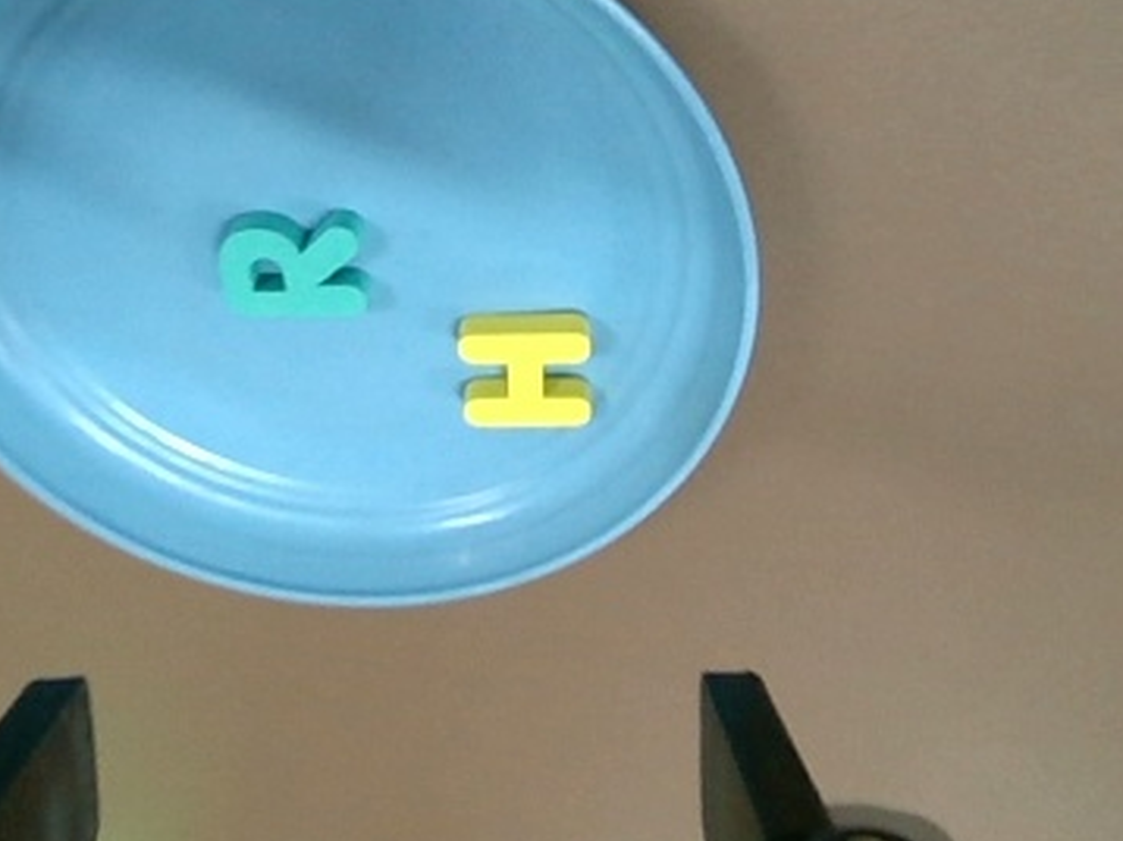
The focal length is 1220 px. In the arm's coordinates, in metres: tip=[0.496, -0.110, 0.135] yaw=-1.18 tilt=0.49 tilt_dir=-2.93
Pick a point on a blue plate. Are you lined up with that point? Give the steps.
Blue plate: pixel (202, 61)
Where the gripper would land: (478, 196)
Gap right in the image ≈ -0.059 m
Gap up in the image ≈ 0.032 m
Image right, in the arm's axes = (cos(yaw), sin(yaw)) = (cos(-1.18), sin(-1.18)) = (0.381, -0.925)
Image up, in the arm's axes = (-sin(yaw), cos(yaw)) = (0.925, 0.381)
Move = gap right · image right + gap up · image up = -0.059 · (0.381, -0.925) + 0.032 · (0.925, 0.381) = (0.007, 0.067) m
Goal = tip + move = (0.496, -0.110) + (0.007, 0.067) = (0.503, -0.043) m
Distance to move = √(0.007² + 0.067²) = 0.067 m
Lined up (within 0.02 m)? 0.067 ≥ 0.02, so no
